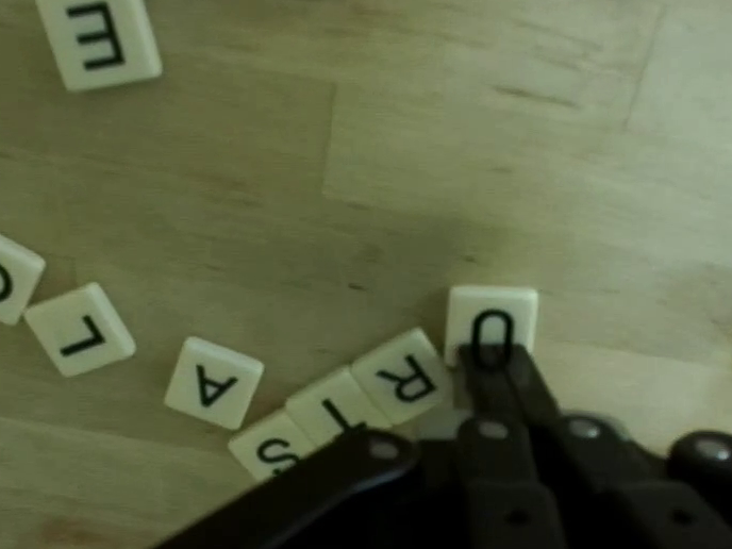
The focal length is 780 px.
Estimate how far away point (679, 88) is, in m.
0.14
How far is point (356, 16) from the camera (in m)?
0.14
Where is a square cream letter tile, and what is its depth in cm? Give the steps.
Position in the image: (493, 320)
Endpoints: (446, 325), (536, 328)
Size in pixels = √((536 − 446)² + (328 − 325)²) = 90 px
Actual size ≈ 1.9 cm
Distance = focal length × actual size ÷ size in pixels = 780 × 1.9 ÷ 90 = 16.5 cm
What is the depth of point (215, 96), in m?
0.15
